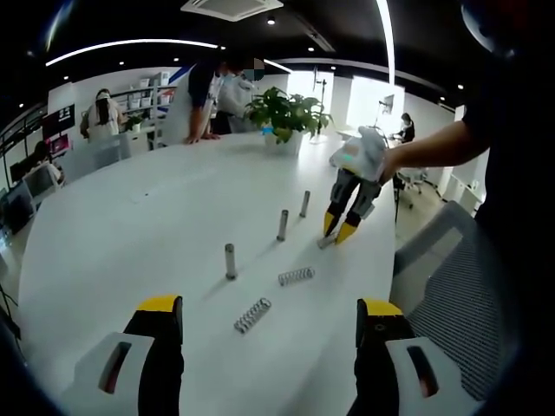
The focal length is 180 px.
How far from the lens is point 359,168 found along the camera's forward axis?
226 mm

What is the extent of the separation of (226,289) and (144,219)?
25.7 centimetres

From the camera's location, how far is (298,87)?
4209 mm

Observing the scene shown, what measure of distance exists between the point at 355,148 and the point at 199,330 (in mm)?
308

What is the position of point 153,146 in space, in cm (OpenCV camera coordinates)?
(-179.0, -102.1, 217.1)

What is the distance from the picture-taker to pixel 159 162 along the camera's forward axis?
670 millimetres

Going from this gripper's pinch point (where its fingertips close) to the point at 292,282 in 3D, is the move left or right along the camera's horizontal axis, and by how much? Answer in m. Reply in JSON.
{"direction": "right", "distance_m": 0.024}

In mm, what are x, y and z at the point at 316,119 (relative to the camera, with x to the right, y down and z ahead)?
(200, -444, 747)

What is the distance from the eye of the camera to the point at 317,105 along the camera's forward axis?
70.4 cm

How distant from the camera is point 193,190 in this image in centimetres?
45.7

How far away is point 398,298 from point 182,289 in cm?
33.9

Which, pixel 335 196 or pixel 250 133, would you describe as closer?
pixel 335 196

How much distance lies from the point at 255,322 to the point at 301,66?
5.738 metres

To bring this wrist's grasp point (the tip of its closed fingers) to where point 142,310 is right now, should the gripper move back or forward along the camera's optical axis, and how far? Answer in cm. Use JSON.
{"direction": "back", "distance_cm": 4.6}

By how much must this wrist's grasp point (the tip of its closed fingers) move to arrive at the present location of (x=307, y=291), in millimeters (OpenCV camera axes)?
(43, 46, 115)

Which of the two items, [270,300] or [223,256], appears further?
[223,256]

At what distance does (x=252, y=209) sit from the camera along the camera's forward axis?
399 mm

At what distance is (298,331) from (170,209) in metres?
0.358

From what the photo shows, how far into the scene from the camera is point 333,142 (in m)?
1.415

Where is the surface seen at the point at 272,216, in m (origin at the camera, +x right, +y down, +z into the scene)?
(0.000, 0.002, 0.382)

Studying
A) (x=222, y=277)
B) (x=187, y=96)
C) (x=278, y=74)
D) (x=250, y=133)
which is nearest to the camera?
(x=222, y=277)

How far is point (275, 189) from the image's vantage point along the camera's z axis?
1.629 ft

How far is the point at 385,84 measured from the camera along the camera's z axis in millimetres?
3023

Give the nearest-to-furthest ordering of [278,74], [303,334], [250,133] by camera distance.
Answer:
[303,334] → [250,133] → [278,74]

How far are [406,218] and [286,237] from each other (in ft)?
8.174

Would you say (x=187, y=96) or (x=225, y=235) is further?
(x=187, y=96)

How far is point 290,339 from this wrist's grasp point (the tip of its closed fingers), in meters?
0.101
